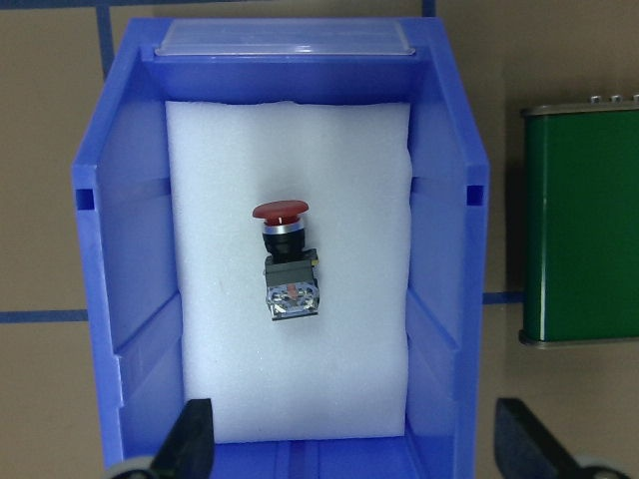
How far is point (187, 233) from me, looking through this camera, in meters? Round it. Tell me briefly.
The depth of point (187, 233) is 0.34 meters.
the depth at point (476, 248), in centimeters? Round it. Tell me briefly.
Point (476, 248) lies at roughly 23 centimeters from the camera.
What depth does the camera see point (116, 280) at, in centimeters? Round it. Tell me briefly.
Looking through the camera, point (116, 280) is about 24 centimeters away.
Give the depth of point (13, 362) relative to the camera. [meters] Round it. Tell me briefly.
From the viewpoint of this photo, point (13, 362) is 0.38 meters away.
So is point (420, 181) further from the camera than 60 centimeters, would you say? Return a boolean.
false
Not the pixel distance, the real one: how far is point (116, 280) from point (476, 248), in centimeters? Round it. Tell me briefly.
In the real scene, point (116, 280) and point (476, 248) are separated by 19 centimeters, point to point.
